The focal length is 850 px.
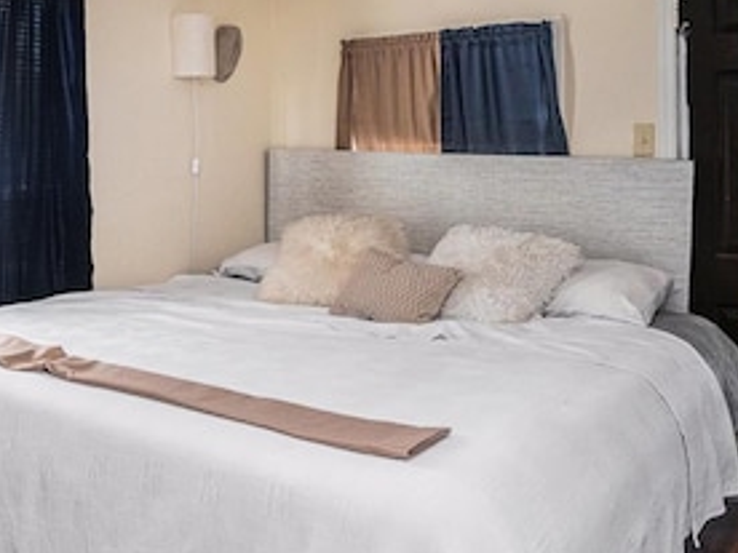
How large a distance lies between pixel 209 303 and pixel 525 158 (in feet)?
5.18

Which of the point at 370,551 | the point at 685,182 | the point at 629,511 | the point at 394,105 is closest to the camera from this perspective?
the point at 370,551

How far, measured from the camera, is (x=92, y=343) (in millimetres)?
2717

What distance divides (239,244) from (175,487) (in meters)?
2.70

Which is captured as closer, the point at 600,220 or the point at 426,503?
the point at 426,503

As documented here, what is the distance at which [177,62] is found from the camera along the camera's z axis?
400 centimetres

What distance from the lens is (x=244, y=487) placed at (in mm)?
1877

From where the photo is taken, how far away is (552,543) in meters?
1.89

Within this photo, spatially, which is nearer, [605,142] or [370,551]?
[370,551]

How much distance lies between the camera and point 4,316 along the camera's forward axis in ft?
10.00

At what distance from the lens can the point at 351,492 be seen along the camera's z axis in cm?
177

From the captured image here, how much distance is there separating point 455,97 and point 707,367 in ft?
5.64

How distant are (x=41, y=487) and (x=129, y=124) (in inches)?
82.2

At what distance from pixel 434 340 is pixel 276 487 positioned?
1136 mm

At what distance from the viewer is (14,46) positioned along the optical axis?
3.25 m

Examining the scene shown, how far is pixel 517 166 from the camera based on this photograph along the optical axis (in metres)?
3.94

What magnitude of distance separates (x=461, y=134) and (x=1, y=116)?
209 cm

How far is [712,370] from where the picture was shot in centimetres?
306

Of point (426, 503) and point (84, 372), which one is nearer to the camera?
point (426, 503)

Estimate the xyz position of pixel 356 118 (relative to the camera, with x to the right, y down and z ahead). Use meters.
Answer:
(-0.07, -0.83, 4.40)

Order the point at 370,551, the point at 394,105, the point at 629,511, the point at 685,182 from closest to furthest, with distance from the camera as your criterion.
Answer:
the point at 370,551 → the point at 629,511 → the point at 685,182 → the point at 394,105

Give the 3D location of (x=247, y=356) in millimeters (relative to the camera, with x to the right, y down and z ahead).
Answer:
(-379, 239, 2638)

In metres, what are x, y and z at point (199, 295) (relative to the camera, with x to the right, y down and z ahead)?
(-0.72, 0.07, 3.56)
